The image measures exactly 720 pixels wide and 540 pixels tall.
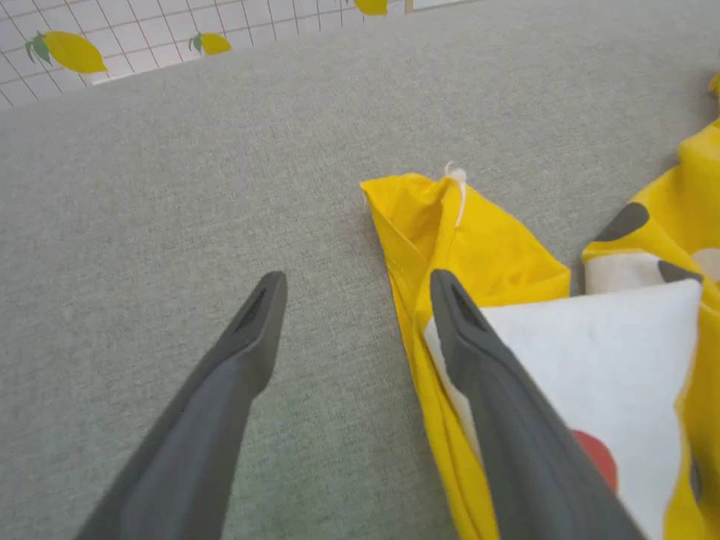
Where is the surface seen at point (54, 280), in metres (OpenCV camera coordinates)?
(-0.145, 0.005, 0.164)

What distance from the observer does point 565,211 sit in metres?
0.182

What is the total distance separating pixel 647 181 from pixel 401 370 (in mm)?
168

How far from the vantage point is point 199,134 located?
0.221 meters

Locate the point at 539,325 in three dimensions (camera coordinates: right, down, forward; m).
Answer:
(0.059, 0.018, 0.123)

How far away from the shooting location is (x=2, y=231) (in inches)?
7.14

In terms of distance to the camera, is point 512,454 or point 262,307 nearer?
point 512,454

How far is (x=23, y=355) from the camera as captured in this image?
144 mm

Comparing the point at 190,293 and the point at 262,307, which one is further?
the point at 190,293

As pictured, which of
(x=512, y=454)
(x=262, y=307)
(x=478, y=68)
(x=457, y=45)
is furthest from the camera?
(x=457, y=45)

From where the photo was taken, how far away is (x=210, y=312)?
15.4 centimetres

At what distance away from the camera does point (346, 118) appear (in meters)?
0.225

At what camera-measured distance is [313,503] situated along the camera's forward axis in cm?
12.1

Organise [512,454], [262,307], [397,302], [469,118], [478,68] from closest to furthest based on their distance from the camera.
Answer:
1. [512,454]
2. [262,307]
3. [397,302]
4. [469,118]
5. [478,68]

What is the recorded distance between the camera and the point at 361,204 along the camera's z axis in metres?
0.185

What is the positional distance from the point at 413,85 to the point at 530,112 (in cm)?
7.7

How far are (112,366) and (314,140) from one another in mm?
154

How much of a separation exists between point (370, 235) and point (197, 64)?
22.9 centimetres

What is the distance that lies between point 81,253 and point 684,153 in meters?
0.310

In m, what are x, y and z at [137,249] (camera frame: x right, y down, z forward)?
(-0.108, -0.010, 0.172)

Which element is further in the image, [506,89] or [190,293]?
[506,89]

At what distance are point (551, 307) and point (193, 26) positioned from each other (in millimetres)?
823

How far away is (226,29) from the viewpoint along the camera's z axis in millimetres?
690
